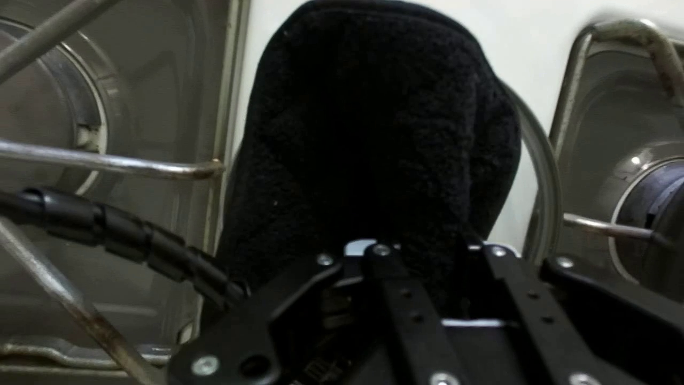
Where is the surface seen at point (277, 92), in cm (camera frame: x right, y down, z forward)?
(-2.5, -3.7, 14.2)

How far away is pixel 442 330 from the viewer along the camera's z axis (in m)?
0.082

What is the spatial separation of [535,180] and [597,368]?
0.165 meters

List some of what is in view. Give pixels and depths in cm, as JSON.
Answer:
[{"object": "mitts", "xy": [368, 123], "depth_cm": 13.9}]

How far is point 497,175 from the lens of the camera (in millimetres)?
153

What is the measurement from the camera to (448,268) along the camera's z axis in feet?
0.468

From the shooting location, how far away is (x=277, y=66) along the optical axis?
0.457 ft

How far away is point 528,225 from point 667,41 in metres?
0.108

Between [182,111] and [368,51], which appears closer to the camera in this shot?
[368,51]

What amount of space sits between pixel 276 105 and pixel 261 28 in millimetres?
68

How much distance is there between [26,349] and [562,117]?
30.4 centimetres

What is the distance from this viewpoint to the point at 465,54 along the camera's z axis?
0.133m

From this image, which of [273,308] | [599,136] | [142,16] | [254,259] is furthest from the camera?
[599,136]

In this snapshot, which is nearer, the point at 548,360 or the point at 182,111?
the point at 548,360

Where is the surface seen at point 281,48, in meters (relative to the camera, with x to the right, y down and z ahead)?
(-0.022, -0.051, 0.138)

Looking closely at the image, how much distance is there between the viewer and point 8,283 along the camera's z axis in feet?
0.689

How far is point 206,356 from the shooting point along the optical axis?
8.2cm

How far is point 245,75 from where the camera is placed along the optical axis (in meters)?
0.192
